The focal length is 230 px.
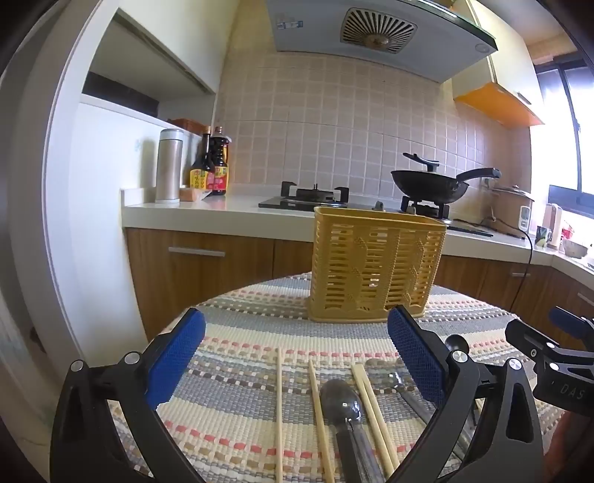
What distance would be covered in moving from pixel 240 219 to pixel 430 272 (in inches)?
13.98

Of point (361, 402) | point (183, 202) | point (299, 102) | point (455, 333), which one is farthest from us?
point (299, 102)

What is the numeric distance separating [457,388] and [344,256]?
225 mm

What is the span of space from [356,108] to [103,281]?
115.6 centimetres

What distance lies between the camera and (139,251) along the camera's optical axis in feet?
1.579

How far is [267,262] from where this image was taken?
0.481m

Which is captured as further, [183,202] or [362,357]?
[183,202]

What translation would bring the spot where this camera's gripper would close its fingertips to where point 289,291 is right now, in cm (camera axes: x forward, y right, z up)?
(24.4, -1.3, -4.1)

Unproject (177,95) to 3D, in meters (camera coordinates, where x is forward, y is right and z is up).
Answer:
(0.829, -0.589, 0.743)

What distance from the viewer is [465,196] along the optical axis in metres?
0.985

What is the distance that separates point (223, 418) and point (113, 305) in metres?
0.483

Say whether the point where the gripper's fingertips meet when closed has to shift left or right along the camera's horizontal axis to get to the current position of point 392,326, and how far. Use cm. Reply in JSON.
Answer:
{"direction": "right", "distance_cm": 4.8}

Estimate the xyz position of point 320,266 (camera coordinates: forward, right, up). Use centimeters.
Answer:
(27.9, 2.9, -2.5)

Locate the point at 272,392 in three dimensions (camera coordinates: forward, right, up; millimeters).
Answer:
(182, -23, -137)

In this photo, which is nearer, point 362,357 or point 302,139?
point 362,357

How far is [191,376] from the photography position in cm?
18.4

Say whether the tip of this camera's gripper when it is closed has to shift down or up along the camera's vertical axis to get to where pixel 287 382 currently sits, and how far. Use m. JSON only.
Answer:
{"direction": "down", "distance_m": 0.098}

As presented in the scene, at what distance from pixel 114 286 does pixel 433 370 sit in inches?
24.69

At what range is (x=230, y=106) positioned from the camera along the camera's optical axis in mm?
910

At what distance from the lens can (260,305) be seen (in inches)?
13.00

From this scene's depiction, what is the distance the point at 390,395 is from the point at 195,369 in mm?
199

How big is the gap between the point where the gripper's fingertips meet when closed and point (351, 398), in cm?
12.6

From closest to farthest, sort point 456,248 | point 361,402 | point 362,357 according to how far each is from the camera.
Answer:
point 361,402
point 362,357
point 456,248

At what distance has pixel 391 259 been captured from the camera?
270 millimetres

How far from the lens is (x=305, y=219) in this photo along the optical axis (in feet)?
1.448

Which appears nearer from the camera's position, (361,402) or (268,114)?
(361,402)

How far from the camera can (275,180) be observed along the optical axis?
1.008 meters
